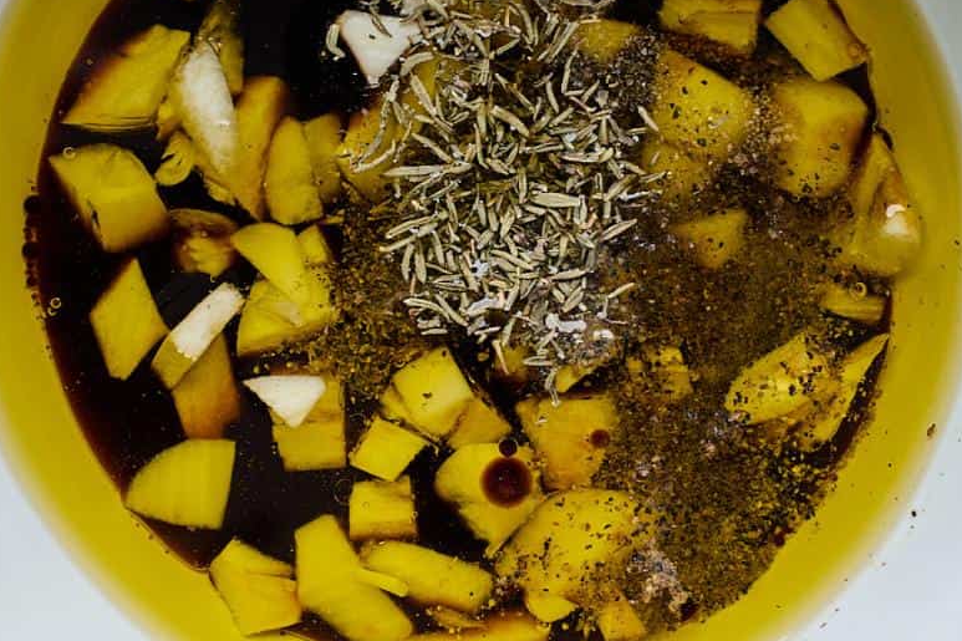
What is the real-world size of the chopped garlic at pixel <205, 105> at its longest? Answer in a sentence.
Taking its longest dimension, the chopped garlic at pixel <205, 105> measures about 2.1 cm.
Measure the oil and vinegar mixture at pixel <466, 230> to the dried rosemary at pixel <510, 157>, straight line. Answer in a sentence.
The real-world distance between the oil and vinegar mixture at pixel <466, 230> and the dried rosemary at pixel <510, 157> is approximately 1.3 cm.
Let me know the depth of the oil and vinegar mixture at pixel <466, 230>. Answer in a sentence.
Measured from the camera, the oil and vinegar mixture at pixel <466, 230> is 32.0 cm away.
